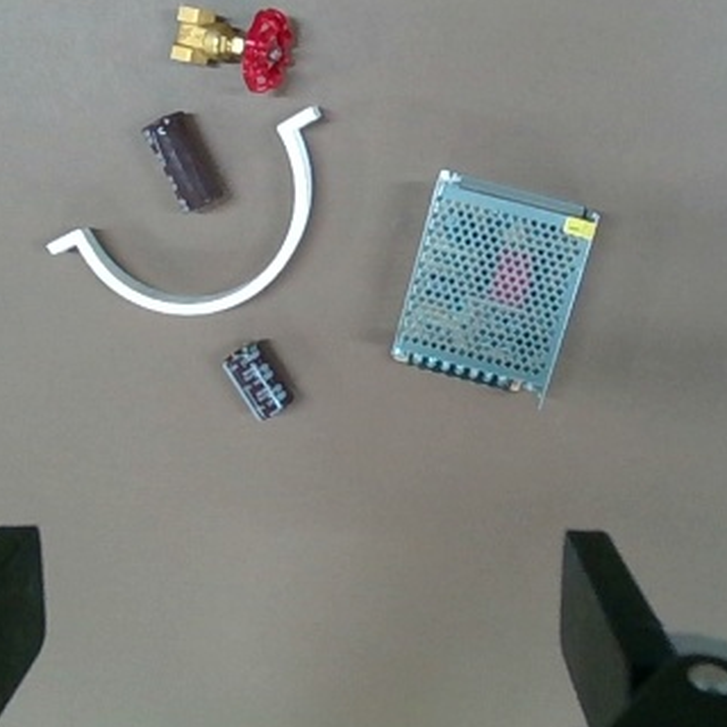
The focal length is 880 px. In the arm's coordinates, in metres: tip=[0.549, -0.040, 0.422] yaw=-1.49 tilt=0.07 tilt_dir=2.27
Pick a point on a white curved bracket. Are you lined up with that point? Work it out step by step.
White curved bracket: at (151, 298)
Spot straight below the gripper: (378, 256)
Error right in the image ≈ -0.149 m
Error up in the image ≈ -0.023 m
Image right, in the arm's axes = (cos(yaw), sin(yaw)) = (cos(-1.49), sin(-1.49)) = (0.081, -0.997)
Image up, in the arm's axes = (-sin(yaw), cos(yaw)) = (0.997, 0.081)
Move = error right × image right + error up × image up = -0.149 × (0.081, -0.997) + (-0.023) × (0.997, 0.081) = (-0.035, 0.147) m
New position = tip + move = (0.549, -0.040) + (-0.035, 0.147) = (0.514, 0.107) m
Length of the move = √((-0.035)² + 0.147²) = 0.151 m
Lined up (within 0.02 m)? 0.151 ≥ 0.02, so no
